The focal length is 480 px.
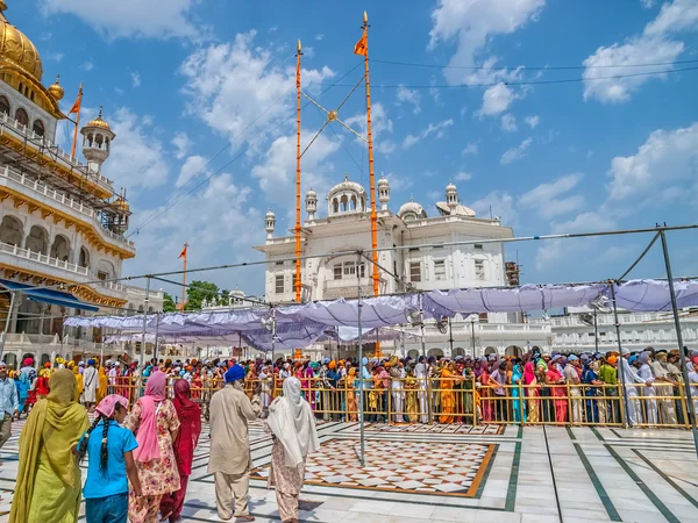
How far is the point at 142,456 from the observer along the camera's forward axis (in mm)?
4031

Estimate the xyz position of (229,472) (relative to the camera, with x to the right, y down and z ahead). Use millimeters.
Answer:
(-1148, 2033, 4590)

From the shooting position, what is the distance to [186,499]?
17.6ft

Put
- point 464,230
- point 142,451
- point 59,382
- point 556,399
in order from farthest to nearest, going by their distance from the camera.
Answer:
point 464,230 > point 556,399 > point 142,451 > point 59,382

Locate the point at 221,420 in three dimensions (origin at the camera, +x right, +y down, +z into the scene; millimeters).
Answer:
(-1261, 1572, 4719)

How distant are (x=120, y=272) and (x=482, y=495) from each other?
3274 centimetres

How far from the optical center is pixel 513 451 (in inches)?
301

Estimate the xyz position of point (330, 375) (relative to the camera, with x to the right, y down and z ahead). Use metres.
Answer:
(-0.50, 3.21, 13.34)

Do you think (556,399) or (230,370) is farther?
(556,399)

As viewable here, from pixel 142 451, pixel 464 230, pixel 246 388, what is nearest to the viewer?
pixel 142 451

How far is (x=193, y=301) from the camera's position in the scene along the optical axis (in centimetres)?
5222

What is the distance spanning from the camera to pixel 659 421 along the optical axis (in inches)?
396

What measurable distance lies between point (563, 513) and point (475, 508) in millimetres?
836

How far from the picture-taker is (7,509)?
500cm

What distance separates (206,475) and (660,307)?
1032 cm

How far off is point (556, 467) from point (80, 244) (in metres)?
27.9

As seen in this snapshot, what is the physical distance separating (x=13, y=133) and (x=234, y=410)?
2620cm

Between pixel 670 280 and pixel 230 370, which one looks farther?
pixel 670 280

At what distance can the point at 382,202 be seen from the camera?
1385 inches

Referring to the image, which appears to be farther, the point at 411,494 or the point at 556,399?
the point at 556,399

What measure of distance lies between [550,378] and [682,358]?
5.58 m

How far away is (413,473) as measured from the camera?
20.9 ft

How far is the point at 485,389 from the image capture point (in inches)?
441
